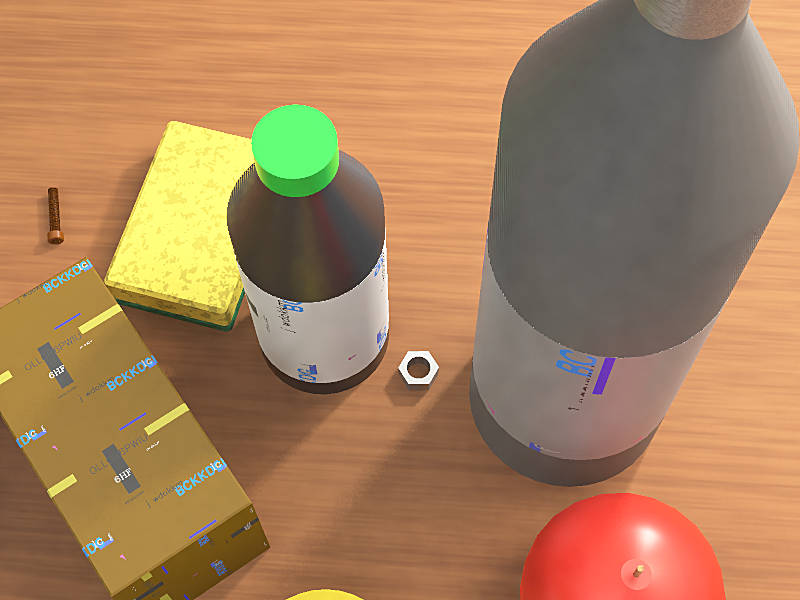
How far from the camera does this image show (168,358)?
607 mm

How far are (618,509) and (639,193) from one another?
7.43 inches

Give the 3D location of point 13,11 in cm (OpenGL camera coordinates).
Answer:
(-20.4, 15.2, -68.8)

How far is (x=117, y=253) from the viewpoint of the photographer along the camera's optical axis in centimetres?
60.3

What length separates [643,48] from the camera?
333mm

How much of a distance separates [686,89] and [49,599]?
367mm

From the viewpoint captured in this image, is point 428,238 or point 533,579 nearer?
point 533,579

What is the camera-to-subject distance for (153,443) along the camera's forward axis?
0.513 meters

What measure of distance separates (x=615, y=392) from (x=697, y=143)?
0.475 ft

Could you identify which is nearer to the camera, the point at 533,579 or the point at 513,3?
the point at 533,579

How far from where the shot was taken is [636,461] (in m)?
0.585

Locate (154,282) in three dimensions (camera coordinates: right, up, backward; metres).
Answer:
(-0.112, 0.008, -0.596)

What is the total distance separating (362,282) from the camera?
50.9 cm

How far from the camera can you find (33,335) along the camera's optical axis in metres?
0.532

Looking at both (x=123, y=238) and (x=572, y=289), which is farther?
(x=123, y=238)

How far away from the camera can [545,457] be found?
1.800 feet

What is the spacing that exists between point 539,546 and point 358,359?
11.8 centimetres
